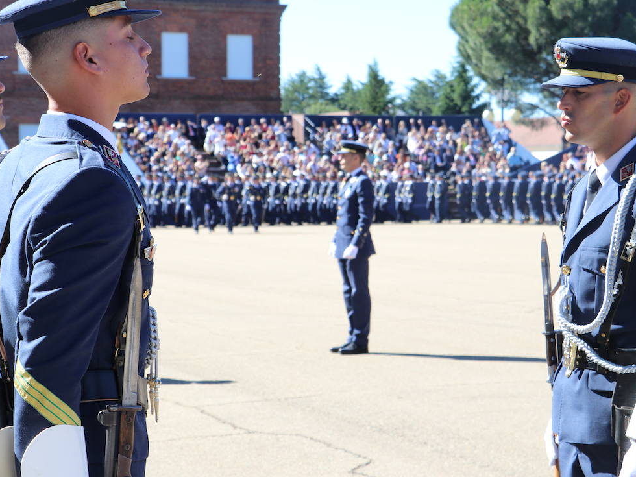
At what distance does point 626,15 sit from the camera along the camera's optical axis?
4897 centimetres

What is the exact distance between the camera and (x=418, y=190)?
35.6 m

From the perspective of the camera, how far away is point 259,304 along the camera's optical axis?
1180cm

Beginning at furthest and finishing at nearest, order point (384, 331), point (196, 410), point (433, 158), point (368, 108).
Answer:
point (368, 108) > point (433, 158) > point (384, 331) > point (196, 410)

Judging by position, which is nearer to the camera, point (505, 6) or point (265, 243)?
point (265, 243)

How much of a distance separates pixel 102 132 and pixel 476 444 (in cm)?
399

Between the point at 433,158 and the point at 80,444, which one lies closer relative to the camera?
the point at 80,444

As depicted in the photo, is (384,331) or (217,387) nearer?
(217,387)

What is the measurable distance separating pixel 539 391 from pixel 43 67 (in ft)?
18.0

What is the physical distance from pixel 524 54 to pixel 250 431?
163 feet

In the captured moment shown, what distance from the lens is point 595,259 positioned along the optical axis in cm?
299

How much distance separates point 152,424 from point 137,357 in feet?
13.7

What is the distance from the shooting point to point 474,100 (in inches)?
2633

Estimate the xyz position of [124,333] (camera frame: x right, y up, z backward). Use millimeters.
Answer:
(-426, -209, -2140)

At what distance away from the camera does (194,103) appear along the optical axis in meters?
44.4

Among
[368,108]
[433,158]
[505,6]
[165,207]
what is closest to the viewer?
[165,207]

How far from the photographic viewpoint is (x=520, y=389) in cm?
708

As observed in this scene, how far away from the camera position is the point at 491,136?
40.9m

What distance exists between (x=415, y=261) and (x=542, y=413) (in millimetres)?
11044

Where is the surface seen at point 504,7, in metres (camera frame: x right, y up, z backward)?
(10.29, 12.74, -53.06)

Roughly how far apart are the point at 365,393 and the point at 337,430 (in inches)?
43.5

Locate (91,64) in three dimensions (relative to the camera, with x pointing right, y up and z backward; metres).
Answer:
(-0.53, 0.41, -2.27)

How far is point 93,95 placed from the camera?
2298 mm
